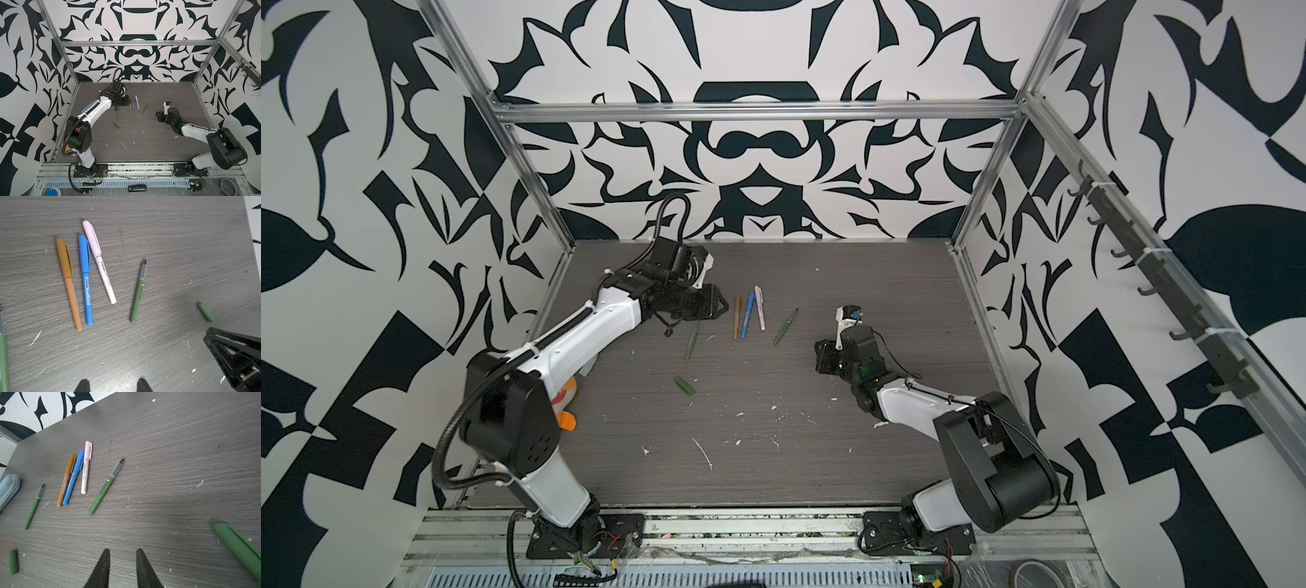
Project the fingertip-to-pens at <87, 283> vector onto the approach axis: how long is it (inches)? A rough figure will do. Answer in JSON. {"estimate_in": 7}
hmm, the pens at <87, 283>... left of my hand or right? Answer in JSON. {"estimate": "left"}
